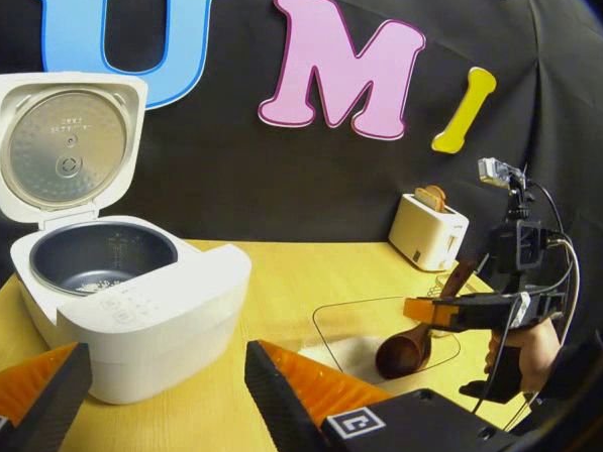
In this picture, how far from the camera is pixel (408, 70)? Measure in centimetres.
About 62.7cm from the camera.
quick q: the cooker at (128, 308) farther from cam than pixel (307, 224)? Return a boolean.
False
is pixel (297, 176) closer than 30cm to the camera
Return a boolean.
False
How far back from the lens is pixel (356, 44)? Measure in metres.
0.552m or so.
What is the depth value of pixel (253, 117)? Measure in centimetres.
The camera is 57.3cm from pixel (253, 117).
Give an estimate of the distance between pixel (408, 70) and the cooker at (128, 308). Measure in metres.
Roughly 0.727m in a straight line.
